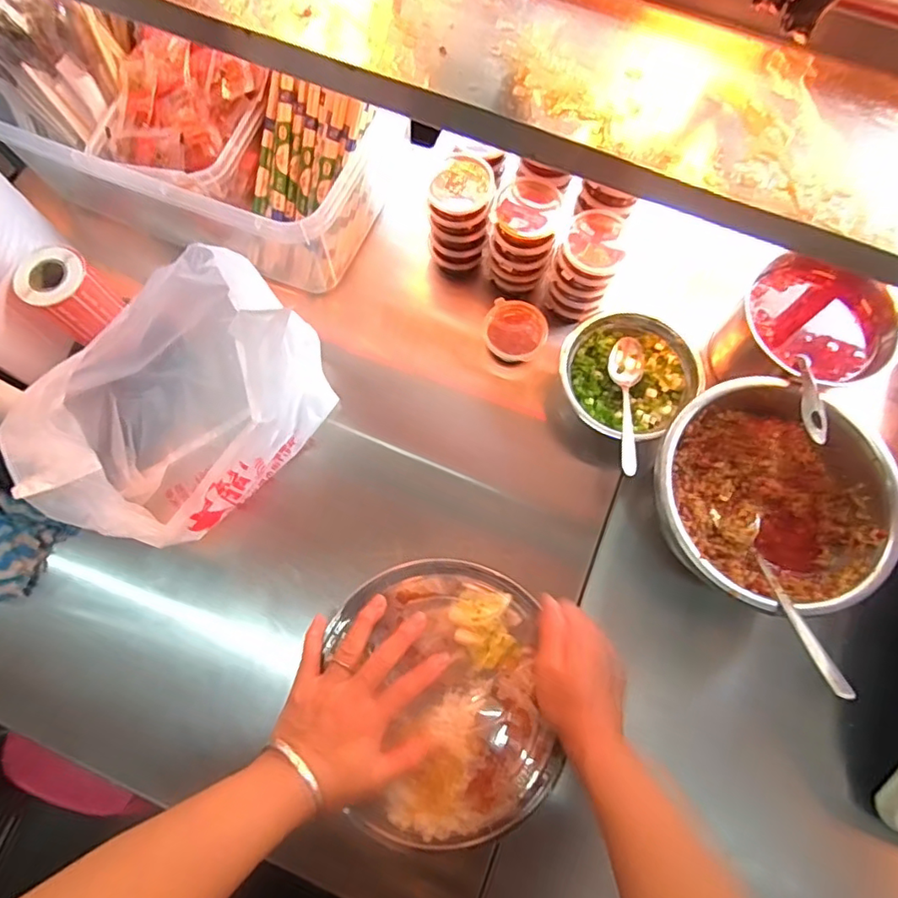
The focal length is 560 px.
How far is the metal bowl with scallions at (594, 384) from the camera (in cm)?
54.2
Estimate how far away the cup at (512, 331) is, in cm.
56.7
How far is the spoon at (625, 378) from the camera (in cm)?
51.4
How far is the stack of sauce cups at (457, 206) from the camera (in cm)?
57.2
